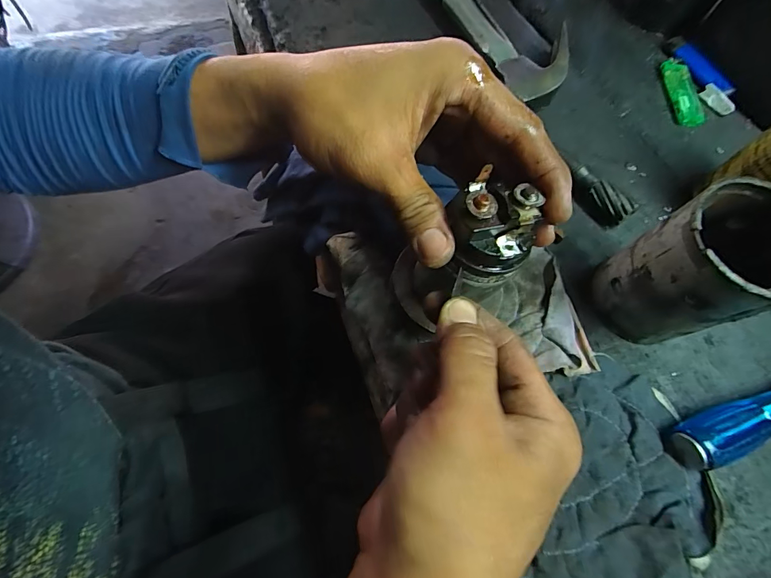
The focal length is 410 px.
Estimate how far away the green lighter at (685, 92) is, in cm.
38.5
